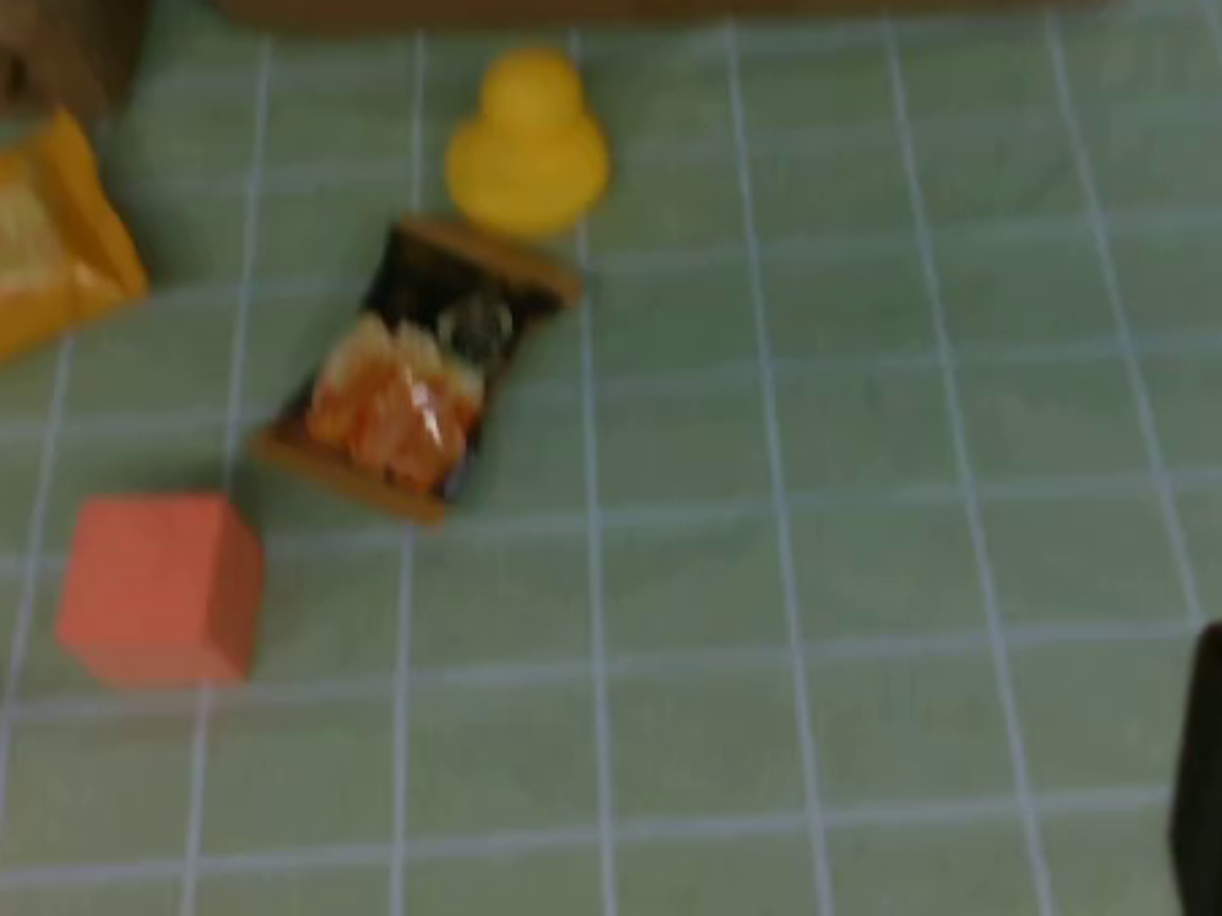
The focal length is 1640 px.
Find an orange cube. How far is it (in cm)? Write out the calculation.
Pixel: (163, 584)
Endpoints: (66, 590), (258, 590)
Span in pixels = 258 - 66 = 192 px
True span: about 4.5 cm
Depth = focal length * true span / span in pixels = 1640 * 4.5 / 192 = 38.4 cm
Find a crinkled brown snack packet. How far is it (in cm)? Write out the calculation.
Pixel: (380, 426)
Endpoints: (343, 491), (492, 240)
Span in pixels = sqrt((492 - 343)^2 + (491 - 240)^2) = 292 px
True span: about 8.2 cm
Depth = focal length * true span / span in pixels = 1640 * 8.2 / 292 = 46.1 cm
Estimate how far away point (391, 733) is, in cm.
39.4
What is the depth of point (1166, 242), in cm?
45.5
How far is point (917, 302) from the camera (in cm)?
44.9
